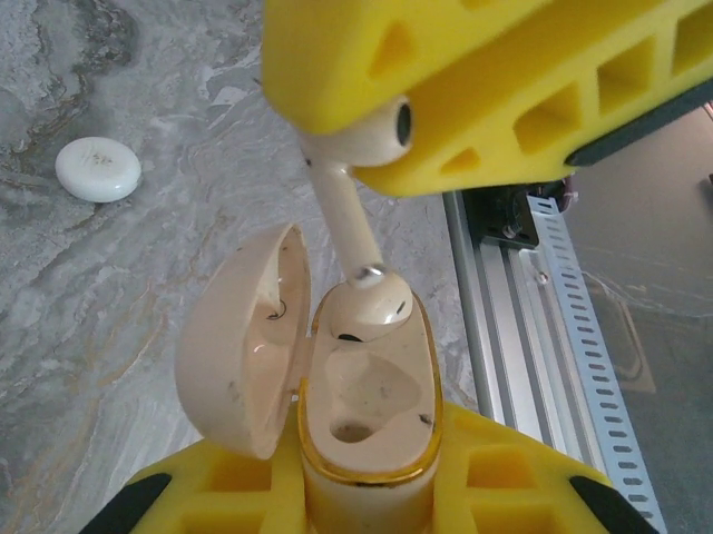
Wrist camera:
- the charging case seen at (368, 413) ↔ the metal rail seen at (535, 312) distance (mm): 341
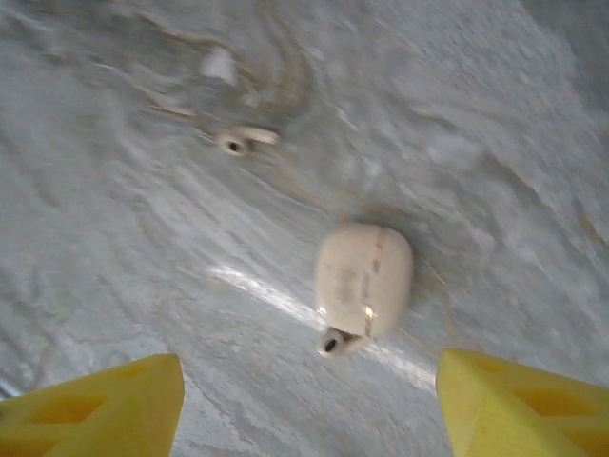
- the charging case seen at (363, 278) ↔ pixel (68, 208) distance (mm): 221
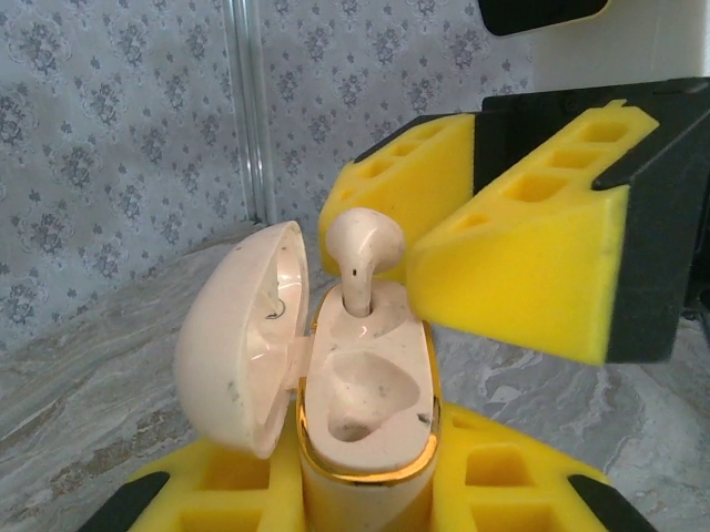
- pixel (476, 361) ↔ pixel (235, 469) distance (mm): 434
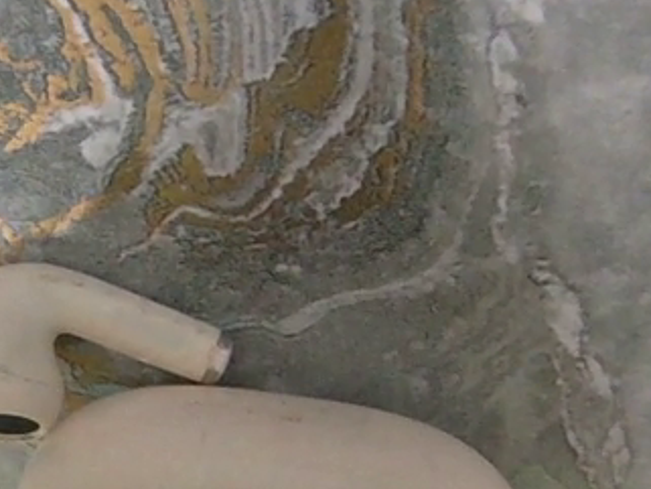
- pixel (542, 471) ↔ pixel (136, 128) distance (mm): 59
